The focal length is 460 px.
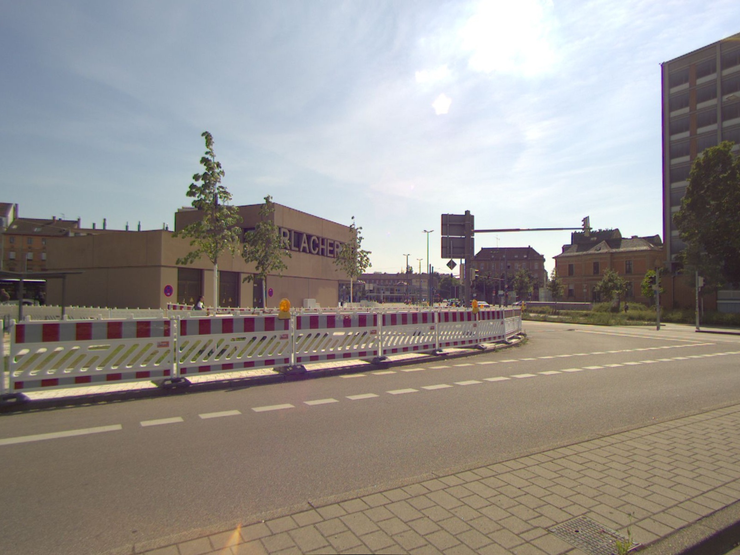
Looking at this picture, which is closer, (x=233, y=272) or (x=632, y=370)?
(x=632, y=370)

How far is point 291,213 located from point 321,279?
609 centimetres

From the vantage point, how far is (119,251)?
74.9ft

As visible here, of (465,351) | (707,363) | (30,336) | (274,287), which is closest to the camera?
(30,336)

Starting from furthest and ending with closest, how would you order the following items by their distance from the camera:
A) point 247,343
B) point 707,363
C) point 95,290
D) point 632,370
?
point 95,290
point 247,343
point 707,363
point 632,370

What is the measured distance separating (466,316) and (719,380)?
20.3 ft

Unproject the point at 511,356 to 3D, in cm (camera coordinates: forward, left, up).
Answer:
(1094, -337, -182)

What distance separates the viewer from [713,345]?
1377 cm

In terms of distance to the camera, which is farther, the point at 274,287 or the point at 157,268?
the point at 274,287

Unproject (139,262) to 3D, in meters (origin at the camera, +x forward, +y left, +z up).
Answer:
(22.34, 11.40, 0.74)

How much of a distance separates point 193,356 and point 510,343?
940 cm

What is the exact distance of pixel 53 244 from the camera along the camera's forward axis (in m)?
25.1

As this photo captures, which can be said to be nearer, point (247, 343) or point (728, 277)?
point (247, 343)

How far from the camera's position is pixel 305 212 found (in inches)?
1350

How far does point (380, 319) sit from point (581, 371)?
4122 millimetres

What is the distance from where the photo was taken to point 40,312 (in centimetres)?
2000

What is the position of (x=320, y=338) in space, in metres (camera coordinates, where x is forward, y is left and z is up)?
(16.93, 1.85, -2.19)

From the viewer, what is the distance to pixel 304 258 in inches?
1336

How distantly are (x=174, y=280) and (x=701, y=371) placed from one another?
69.8ft

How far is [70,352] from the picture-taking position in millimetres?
13787

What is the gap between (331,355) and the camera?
30.8 ft

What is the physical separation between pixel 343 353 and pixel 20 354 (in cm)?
1008

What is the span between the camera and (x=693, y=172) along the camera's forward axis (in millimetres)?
44021
